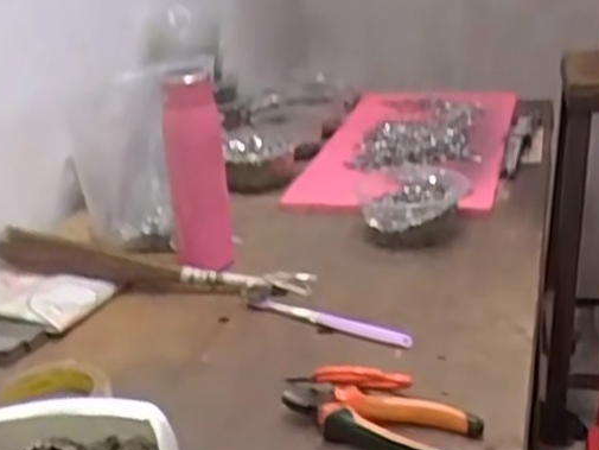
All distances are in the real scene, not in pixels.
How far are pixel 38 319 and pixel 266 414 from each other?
0.281 metres

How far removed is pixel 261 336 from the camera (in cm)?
83.0

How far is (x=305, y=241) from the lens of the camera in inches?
40.28

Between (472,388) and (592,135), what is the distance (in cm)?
111.5

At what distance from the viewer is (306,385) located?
2.338 ft

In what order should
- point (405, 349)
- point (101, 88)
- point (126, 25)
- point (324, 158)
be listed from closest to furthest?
point (405, 349) < point (101, 88) < point (324, 158) < point (126, 25)

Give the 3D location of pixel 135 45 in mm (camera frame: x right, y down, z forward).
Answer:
(-281, -308, 1497)

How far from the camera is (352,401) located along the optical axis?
0.672m

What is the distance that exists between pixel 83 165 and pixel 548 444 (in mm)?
1114

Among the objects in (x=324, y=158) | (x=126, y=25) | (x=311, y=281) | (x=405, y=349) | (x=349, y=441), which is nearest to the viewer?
(x=349, y=441)

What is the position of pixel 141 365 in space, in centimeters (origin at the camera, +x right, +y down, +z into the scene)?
(-14.2, 12.6, 78.3)

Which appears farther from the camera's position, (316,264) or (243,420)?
(316,264)

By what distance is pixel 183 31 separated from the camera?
139.9cm

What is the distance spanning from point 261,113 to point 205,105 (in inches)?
24.80

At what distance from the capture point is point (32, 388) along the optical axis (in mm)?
747

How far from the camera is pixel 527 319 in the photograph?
0.811 meters

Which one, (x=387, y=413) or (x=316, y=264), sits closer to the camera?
(x=387, y=413)

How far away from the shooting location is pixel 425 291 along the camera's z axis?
87.4 centimetres

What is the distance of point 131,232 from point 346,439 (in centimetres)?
47.4

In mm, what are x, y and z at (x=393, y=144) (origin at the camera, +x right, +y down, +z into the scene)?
(140, -121, 1301)

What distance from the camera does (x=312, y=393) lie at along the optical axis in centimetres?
69.3

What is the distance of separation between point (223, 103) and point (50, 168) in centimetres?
47.8

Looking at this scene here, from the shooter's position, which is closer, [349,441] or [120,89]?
[349,441]
